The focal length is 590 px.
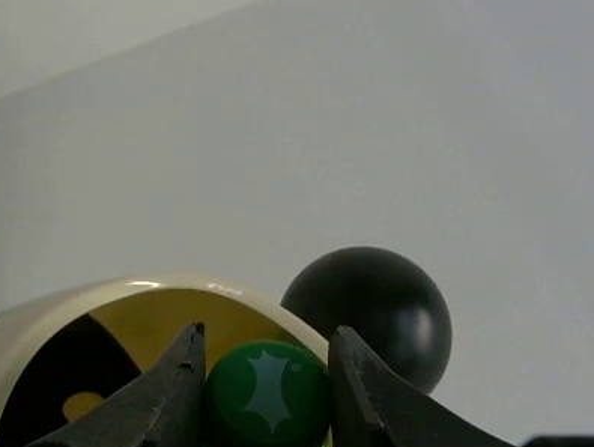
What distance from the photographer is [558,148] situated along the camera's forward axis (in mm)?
581

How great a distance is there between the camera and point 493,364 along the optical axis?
47.7 cm

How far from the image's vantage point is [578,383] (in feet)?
1.510

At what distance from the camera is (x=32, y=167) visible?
0.678 metres

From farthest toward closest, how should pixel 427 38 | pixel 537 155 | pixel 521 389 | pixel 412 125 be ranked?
pixel 427 38 > pixel 412 125 > pixel 537 155 > pixel 521 389

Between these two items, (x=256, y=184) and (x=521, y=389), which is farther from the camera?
(x=256, y=184)

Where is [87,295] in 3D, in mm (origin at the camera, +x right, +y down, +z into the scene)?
(-60, 21, 168)

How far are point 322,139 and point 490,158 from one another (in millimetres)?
171

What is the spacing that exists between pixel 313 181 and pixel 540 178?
0.712 feet

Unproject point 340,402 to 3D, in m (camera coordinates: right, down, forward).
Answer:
(0.009, 0.037, 0.121)

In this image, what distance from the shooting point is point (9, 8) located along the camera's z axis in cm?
68.1

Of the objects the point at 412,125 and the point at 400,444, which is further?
the point at 412,125

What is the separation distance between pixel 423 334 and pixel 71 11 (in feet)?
2.127

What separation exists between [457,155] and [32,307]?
49.7 centimetres

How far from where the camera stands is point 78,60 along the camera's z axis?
757mm

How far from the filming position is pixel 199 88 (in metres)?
0.707

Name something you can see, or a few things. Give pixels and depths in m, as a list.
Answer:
- green bottle (266, 411): 0.123 m

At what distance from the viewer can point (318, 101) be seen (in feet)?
2.186
